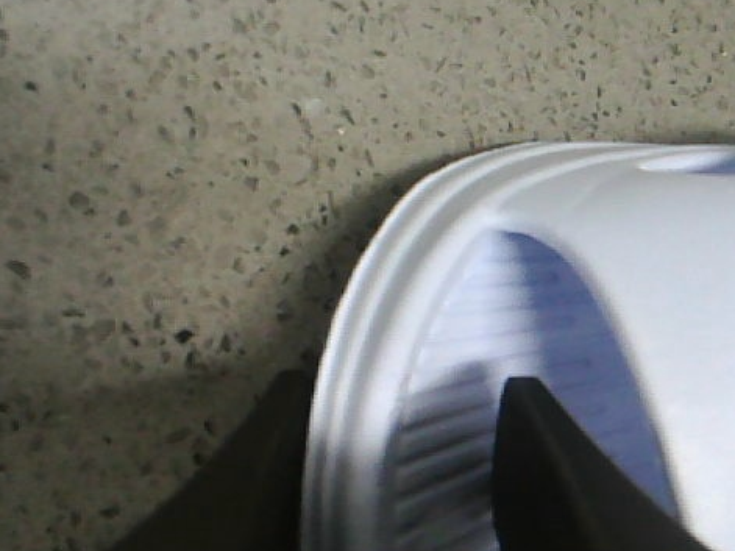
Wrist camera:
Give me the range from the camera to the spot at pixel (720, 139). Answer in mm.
The spot at pixel (720, 139) sits 190 millimetres from the camera.
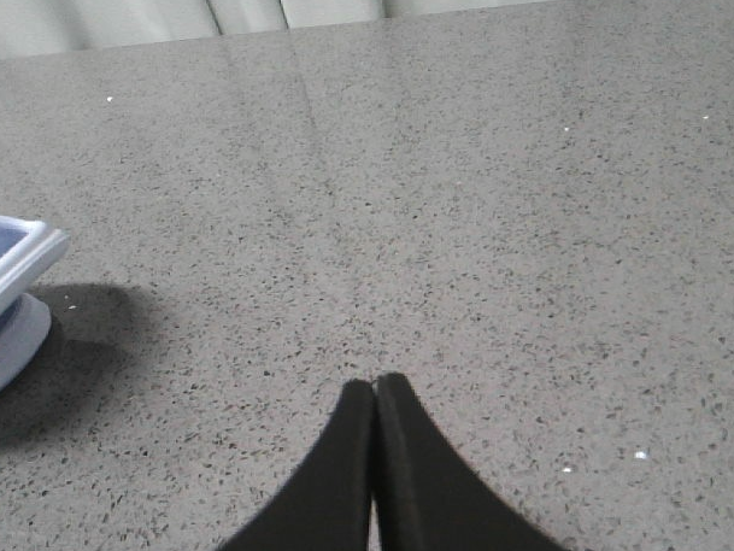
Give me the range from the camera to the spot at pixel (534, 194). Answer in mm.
The spot at pixel (534, 194) sits 299 millimetres from the camera.
